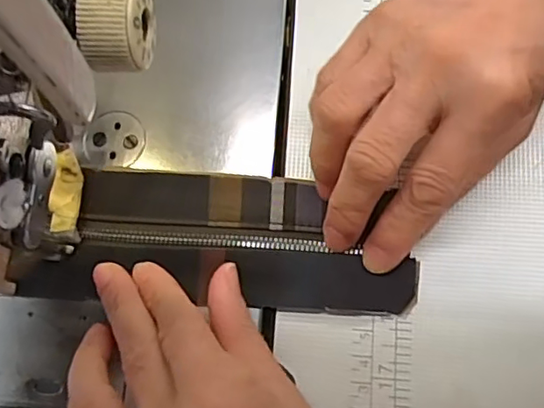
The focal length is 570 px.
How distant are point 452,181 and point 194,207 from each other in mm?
103

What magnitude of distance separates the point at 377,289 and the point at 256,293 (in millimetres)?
48

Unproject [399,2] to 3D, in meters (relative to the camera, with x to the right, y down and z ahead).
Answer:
(0.047, -0.075, 0.212)

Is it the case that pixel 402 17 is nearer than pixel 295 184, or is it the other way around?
pixel 402 17

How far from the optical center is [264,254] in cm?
23.2

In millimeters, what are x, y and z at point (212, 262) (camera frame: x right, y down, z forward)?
(-24, 23, 231)

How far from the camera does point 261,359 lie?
0.202m

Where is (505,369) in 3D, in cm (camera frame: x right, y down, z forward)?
(9.0, 6.4, 22.1)

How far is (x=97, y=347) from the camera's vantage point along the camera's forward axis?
0.703ft

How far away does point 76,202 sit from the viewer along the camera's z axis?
0.232 m

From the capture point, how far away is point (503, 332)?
0.733ft

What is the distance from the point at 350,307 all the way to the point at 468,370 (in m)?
0.051

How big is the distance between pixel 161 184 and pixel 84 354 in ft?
0.239

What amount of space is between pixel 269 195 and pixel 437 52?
88 millimetres

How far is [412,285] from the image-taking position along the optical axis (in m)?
0.228

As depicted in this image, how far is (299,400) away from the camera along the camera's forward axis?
0.636 feet

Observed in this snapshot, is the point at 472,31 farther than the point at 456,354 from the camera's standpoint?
No

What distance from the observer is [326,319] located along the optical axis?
22.9cm

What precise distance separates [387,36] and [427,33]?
0.051 feet

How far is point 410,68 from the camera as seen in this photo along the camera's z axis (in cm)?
19.3
